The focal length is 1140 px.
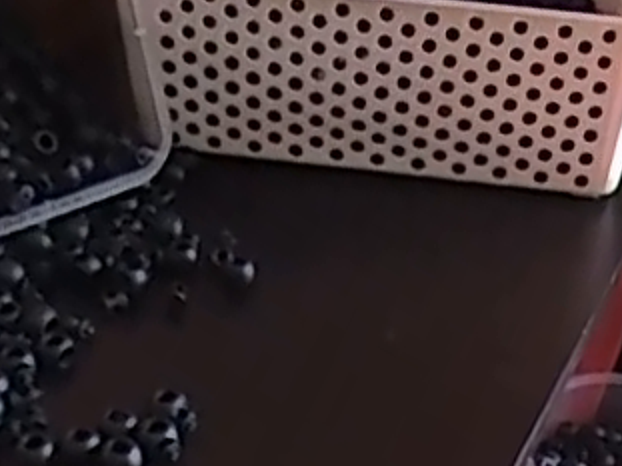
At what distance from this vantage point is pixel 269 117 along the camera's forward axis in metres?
0.609

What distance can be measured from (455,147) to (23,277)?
22.7 cm

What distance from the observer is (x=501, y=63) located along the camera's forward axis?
566 mm

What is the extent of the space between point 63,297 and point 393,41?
0.657ft

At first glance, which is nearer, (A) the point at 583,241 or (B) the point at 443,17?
(B) the point at 443,17

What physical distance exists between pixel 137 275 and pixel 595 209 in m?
0.259

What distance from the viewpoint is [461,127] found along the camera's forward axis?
1.950ft

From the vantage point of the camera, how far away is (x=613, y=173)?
0.612 meters

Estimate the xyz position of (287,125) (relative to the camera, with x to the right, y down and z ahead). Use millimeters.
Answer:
(-13, -58, 611)

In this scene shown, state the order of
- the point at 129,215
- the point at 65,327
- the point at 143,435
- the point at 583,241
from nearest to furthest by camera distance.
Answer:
the point at 143,435
the point at 65,327
the point at 129,215
the point at 583,241

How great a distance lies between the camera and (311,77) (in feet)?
1.925

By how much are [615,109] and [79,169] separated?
0.891ft

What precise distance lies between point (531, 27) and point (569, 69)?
32mm

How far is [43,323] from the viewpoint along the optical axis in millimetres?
504

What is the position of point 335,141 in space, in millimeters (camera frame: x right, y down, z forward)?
(13, -50, 613)

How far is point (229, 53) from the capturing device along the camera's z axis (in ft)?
1.924

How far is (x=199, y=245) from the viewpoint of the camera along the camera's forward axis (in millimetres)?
556

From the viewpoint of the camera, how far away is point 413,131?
0.601m

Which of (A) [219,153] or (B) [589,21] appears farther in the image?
(A) [219,153]

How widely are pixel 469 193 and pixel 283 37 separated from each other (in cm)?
14.0

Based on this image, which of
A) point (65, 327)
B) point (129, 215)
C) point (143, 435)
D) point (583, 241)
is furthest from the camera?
point (583, 241)

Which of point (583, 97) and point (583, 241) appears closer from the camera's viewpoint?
point (583, 97)

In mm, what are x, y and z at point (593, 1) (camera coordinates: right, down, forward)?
(181, -149, 713)
